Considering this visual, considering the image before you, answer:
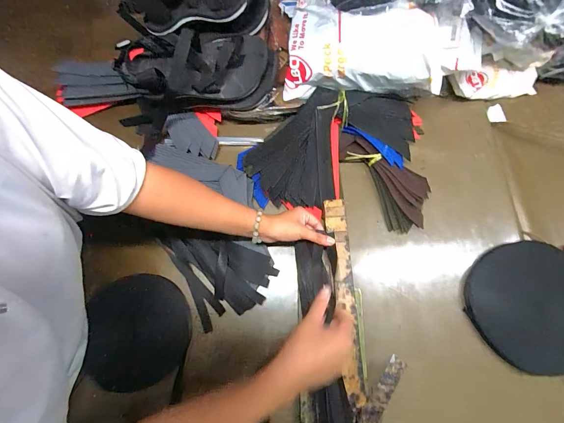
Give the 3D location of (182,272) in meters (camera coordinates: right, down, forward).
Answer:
(-0.182, 0.111, 0.540)

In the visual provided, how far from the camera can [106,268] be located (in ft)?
1.717

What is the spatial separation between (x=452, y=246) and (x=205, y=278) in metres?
0.462

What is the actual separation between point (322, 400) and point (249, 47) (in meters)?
0.582

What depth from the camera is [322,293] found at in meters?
0.402

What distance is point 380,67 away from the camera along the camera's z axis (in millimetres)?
487

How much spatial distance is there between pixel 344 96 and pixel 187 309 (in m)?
0.475

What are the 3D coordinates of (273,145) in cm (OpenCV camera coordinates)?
(-1.7, -12.7, 56.8)

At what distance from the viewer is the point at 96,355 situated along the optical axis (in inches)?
19.52

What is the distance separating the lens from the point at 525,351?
481 millimetres

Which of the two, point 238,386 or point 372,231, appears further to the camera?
point 372,231

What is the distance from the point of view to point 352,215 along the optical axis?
580 millimetres

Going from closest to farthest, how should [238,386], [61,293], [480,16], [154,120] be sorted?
[61,293]
[238,386]
[480,16]
[154,120]

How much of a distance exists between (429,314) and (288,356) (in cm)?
31.3

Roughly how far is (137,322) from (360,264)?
412mm

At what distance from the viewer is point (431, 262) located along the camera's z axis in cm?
54.2

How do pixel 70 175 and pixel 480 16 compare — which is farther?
pixel 480 16

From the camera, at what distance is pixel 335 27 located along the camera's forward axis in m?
0.477

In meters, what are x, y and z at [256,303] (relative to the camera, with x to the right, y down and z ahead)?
(-0.044, 0.163, 0.523)

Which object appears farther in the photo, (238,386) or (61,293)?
(238,386)

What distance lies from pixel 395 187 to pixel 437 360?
0.302m

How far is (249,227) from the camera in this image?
0.459 metres

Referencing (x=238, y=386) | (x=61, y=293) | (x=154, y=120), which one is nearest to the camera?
(x=61, y=293)
